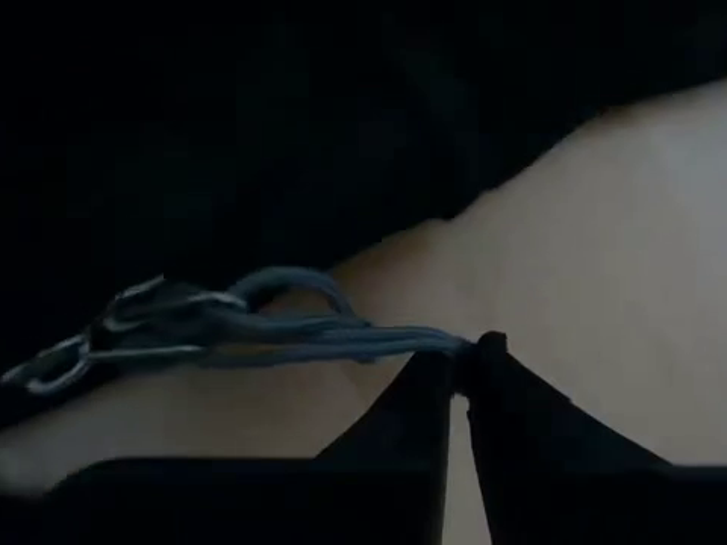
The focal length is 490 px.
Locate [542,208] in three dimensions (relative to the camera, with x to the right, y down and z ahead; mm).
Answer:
(60, -22, 161)

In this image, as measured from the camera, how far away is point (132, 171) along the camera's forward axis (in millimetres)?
147

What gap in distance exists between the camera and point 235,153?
151mm

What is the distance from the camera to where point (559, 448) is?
58mm

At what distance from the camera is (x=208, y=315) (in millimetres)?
141

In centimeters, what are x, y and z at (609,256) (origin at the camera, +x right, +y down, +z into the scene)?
(8.4, -0.5, 16.1)

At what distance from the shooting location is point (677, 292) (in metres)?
0.162

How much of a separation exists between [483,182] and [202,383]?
0.105m

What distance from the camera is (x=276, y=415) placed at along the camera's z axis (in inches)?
5.75

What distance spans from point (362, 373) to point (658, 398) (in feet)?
0.327

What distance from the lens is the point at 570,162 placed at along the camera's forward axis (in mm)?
164

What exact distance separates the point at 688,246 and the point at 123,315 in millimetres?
183

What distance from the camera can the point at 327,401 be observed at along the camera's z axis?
0.485 ft
